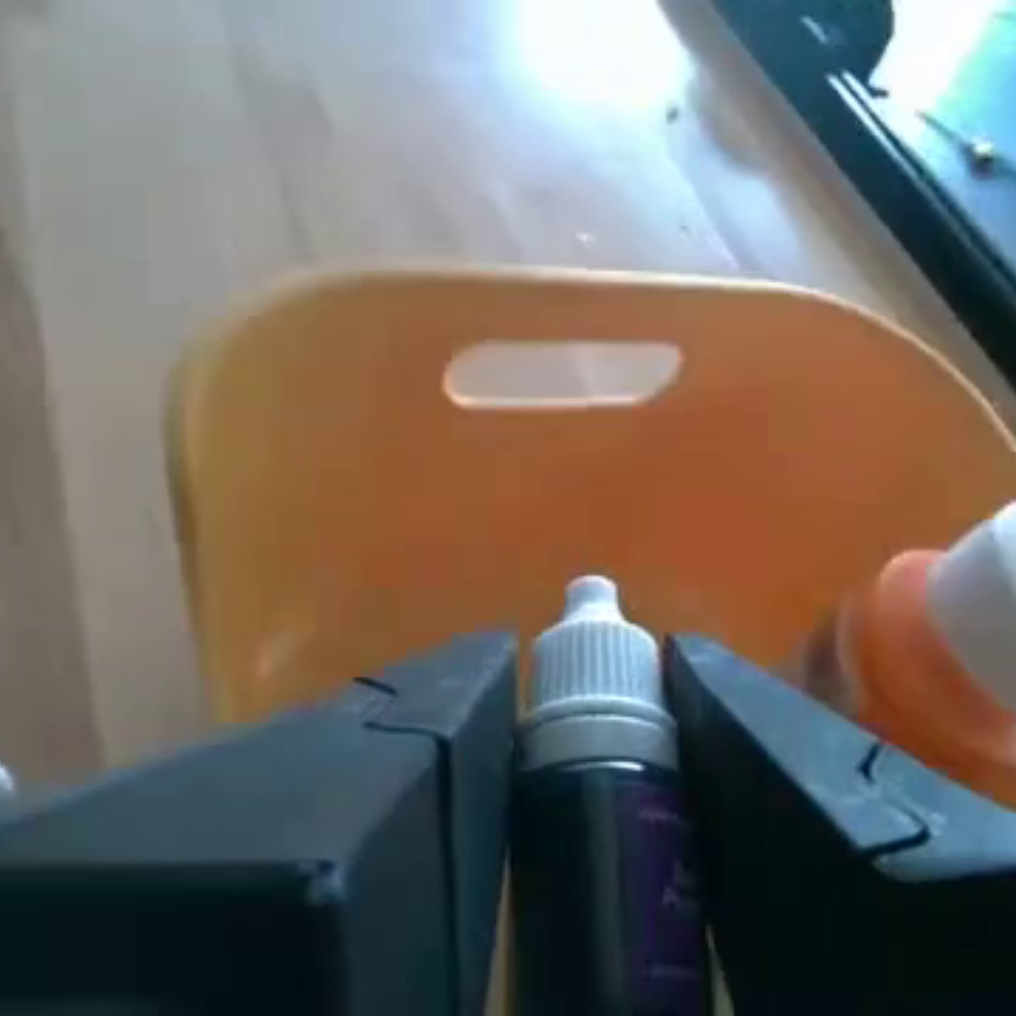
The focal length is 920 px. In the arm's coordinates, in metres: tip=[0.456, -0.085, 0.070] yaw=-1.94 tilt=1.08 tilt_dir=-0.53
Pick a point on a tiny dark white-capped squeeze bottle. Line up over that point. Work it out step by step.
Tiny dark white-capped squeeze bottle: at (588, 740)
Spot straight below the gripper: (600, 666)
Offset right in the picture ≈ -0.007 m
Offset up in the picture ≈ -0.017 m
Picture right, in the arm's axes = (cos(yaw), sin(yaw)) = (cos(-1.94), sin(-1.94)) = (-0.361, -0.933)
Picture up, in the arm's axes = (-sin(yaw), cos(yaw)) = (0.933, -0.361)
Move = offset right × picture right + offset up × picture up = -0.007 × (-0.361, -0.933) + (-0.017) × (0.933, -0.361) = (-0.013, 0.013) m
Target = tip + move = (0.456, -0.085) + (-0.013, 0.013) = (0.443, -0.072) m
Length of the move = √((-0.013)² + 0.013²) = 0.018 m
Lined up to begin with (within 0.02 m)? 0.018 < 0.02, so yes
